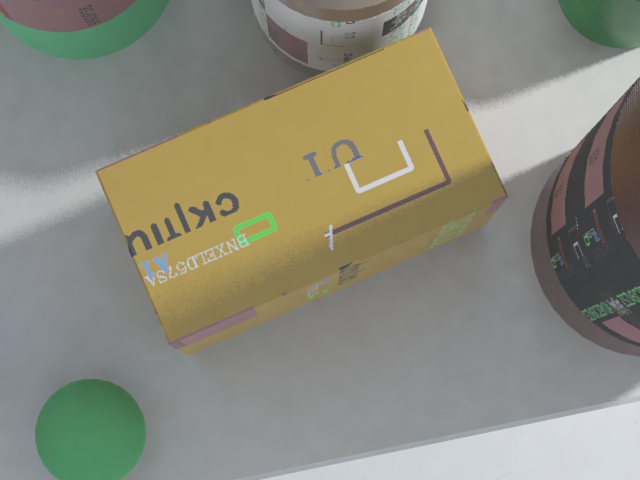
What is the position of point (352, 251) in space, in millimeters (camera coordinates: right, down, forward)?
(11, 4, 482)

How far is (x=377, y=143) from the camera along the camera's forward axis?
48.7 centimetres

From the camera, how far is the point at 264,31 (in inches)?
21.69

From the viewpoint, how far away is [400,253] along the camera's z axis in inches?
20.35

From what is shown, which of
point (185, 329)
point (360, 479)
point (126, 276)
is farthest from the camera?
point (360, 479)

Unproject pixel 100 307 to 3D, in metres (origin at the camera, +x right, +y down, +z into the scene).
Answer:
(-0.083, 0.026, 0.554)

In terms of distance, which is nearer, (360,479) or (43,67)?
(43,67)

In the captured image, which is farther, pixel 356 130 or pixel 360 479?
pixel 360 479

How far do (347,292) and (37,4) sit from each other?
0.158m

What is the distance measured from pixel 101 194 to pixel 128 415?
9.1cm

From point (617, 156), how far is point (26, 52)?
0.869ft

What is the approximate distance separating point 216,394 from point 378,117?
0.430 ft

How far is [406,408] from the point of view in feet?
1.803

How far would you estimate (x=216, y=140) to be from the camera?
487 mm

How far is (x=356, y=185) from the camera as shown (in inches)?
19.09

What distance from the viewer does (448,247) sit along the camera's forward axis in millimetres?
557

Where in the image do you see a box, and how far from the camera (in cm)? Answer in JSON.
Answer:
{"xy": [303, 192], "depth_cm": 48.5}

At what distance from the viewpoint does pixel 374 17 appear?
19.00 inches
